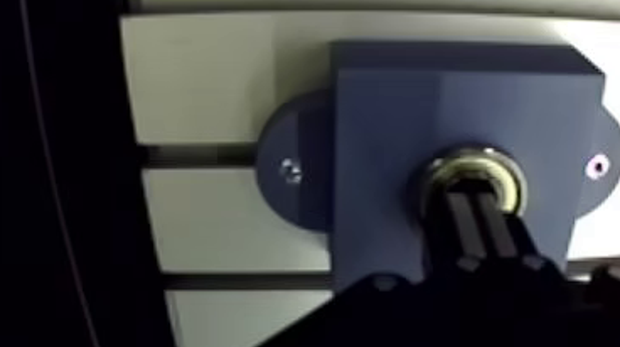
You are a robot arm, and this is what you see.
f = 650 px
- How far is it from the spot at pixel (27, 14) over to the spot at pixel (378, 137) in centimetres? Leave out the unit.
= 11.1
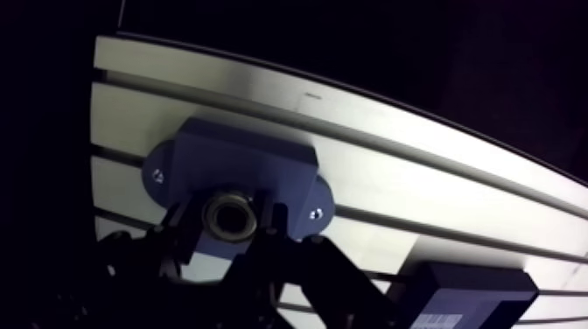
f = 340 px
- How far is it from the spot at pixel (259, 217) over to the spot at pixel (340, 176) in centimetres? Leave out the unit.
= 6.1
